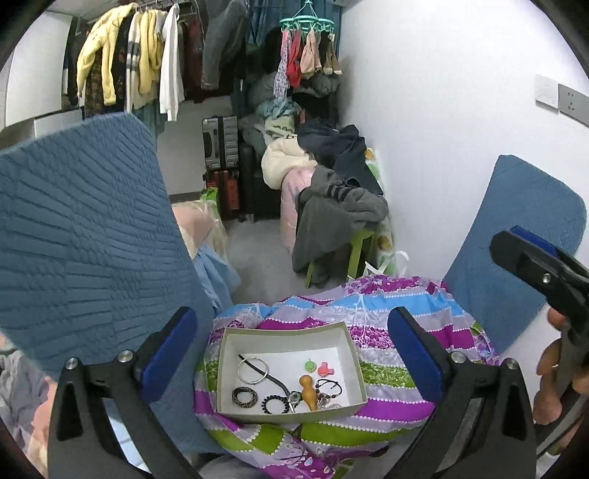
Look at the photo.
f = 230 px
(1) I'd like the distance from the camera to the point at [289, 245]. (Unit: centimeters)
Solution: around 144.1 cm
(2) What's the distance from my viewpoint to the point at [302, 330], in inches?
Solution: around 16.3 in
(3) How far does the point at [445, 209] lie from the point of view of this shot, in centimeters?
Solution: around 68.5 cm
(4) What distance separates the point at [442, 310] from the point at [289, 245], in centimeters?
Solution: around 103.9 cm
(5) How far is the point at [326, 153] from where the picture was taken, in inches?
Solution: around 44.9 in
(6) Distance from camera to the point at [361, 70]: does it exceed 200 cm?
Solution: no
